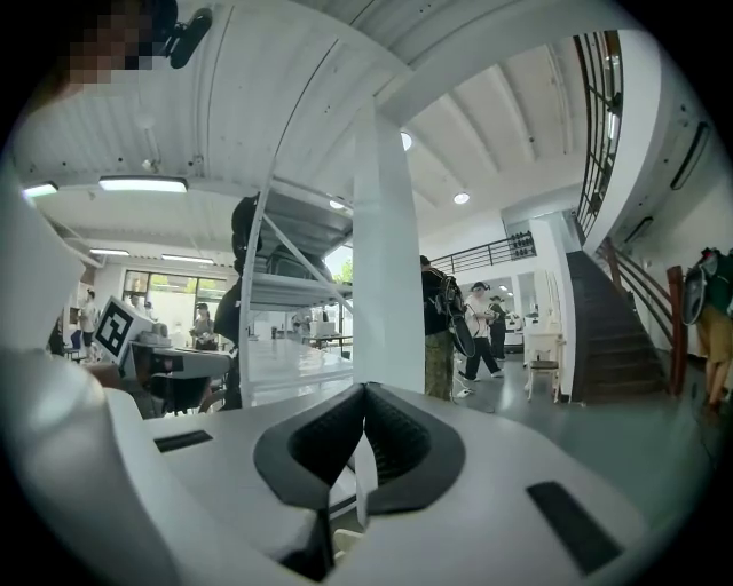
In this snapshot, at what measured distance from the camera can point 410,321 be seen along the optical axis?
0.702 m

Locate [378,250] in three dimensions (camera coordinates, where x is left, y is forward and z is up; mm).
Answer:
(-42, 669, 179)

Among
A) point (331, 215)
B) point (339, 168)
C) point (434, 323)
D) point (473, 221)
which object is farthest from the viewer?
point (473, 221)

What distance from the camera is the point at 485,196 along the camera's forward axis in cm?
485.1

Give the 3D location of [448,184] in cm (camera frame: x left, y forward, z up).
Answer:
(-262.4, 474.7, 360.6)

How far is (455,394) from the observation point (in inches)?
75.81

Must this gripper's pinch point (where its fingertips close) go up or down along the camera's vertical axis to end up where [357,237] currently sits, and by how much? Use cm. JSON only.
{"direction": "up", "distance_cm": 32.8}

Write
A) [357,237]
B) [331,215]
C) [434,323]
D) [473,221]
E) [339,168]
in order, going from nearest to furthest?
[357,237] → [331,215] → [339,168] → [434,323] → [473,221]

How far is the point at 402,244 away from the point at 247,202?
27.75 inches

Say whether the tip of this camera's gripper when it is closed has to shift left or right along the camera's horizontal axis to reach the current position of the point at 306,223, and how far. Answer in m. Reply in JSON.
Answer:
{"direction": "left", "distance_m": 0.368}

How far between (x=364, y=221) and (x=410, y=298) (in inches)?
16.01

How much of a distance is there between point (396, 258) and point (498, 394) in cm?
233.2

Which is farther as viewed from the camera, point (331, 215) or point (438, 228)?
point (438, 228)

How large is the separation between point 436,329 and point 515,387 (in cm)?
161.7

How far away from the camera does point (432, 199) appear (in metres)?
5.511

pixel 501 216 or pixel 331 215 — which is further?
pixel 501 216

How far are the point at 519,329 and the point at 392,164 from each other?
16.627 feet

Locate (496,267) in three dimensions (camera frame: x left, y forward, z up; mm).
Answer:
(-4204, 4826, 914)

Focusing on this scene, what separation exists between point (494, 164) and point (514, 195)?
1.341m

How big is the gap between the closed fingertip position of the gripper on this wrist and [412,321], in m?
0.638

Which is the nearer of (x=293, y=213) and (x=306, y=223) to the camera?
(x=293, y=213)

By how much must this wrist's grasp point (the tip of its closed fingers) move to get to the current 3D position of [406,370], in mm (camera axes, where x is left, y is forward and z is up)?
(-160, 546, -251)

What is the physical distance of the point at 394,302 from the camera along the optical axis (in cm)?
65.4

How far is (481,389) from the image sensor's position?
1.940 metres

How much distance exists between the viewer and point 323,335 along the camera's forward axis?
2.998 metres

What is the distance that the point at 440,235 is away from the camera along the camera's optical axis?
6.275m

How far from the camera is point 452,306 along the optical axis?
173.5 cm
